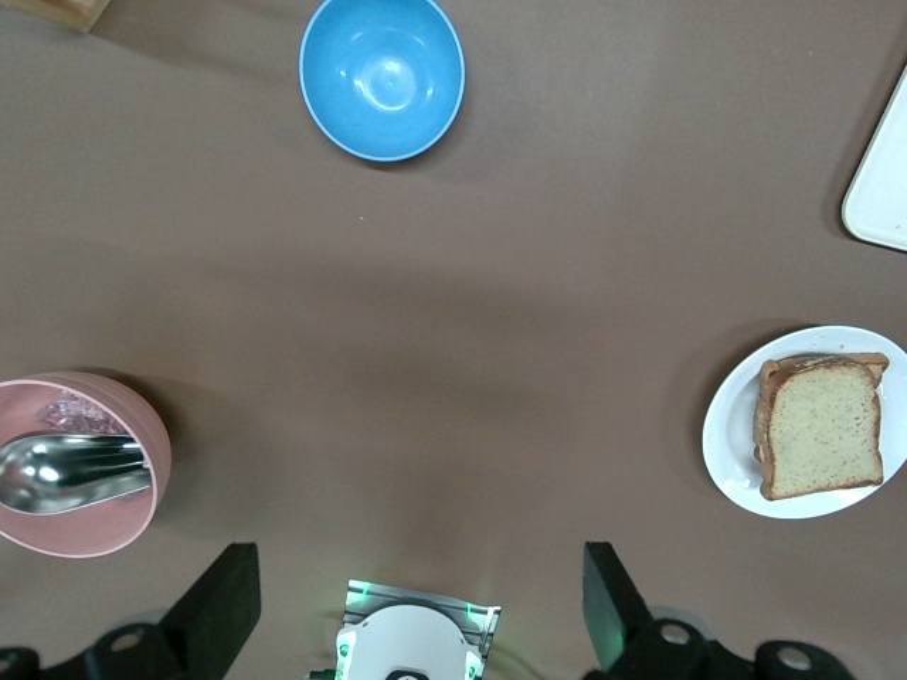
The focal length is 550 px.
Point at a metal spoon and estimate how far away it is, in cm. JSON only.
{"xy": [51, 473], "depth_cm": 55.9}
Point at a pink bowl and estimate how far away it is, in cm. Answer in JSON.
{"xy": [105, 527], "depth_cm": 58.1}
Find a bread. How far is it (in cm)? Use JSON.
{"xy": [817, 425], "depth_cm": 53.4}
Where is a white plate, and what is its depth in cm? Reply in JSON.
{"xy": [731, 463], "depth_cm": 60.2}
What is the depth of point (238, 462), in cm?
62.9
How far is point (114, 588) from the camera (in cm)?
69.3
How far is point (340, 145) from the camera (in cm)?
46.6
